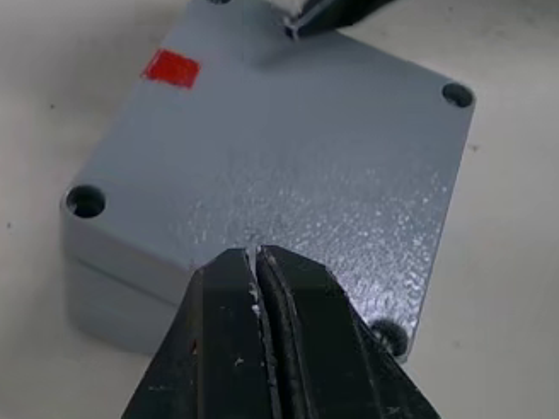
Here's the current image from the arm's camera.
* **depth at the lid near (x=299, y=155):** 5.5 inches
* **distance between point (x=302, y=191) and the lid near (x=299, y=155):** 0.3 inches
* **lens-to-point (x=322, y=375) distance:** 2.6 inches
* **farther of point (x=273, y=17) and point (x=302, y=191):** point (x=273, y=17)
